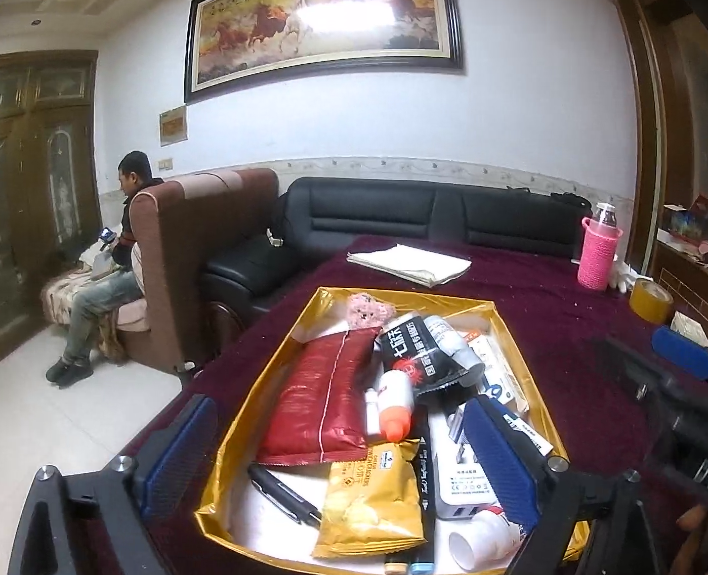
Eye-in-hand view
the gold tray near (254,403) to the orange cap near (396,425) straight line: 10.1 cm.
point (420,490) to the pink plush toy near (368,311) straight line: 21.7 cm.
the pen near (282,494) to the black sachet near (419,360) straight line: 14.9 cm.
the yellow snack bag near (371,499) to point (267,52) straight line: 217.3 cm.
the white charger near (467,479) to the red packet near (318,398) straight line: 11.9 cm.
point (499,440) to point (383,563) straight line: 11.6 cm.
